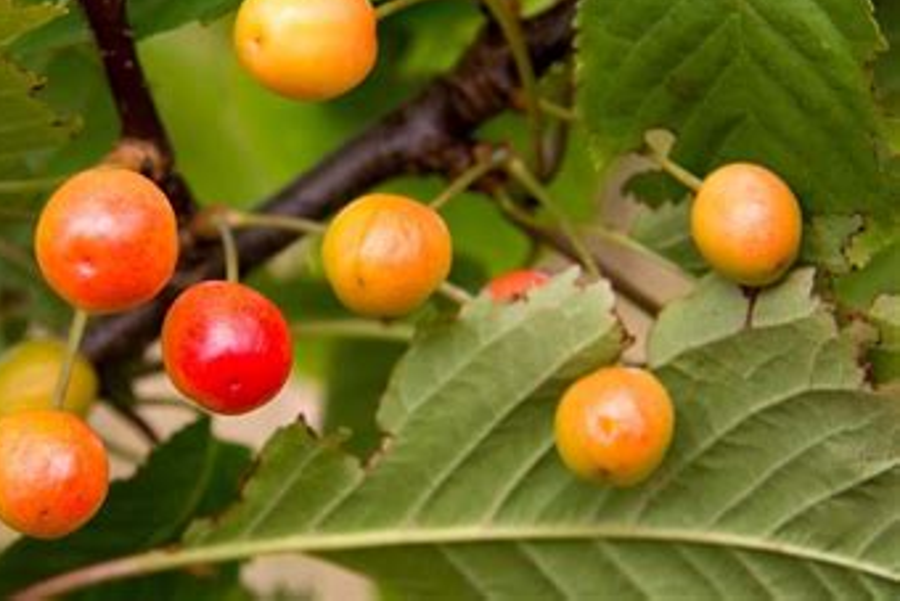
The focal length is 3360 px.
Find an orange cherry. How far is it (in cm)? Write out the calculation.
Pixel: (107, 239)
Opposite edges: (80, 308), (136, 173)
Size in the image = √((136 − 80)² + (308 − 173)²) = 146 px
Physical size ≈ 1.8 cm
Depth = focal length × physical size ÷ size in the image = 3360 × 1.8 ÷ 146 = 41.4 cm
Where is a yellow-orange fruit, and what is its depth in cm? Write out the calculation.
Pixel: (305, 33)
Opposite edges: (236, 22), (377, 46)
Size in the image = √((377 − 236)² + (46 − 22)²) = 143 px
Physical size ≈ 1.8 cm
Depth = focal length × physical size ÷ size in the image = 3360 × 1.8 ÷ 143 = 42.3 cm
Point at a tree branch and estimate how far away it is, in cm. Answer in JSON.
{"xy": [308, 197], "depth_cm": 52.5}
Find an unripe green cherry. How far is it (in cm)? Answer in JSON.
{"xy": [35, 379], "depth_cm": 49.6}
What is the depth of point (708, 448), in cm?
47.7
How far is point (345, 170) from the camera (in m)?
0.527
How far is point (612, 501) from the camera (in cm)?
48.4
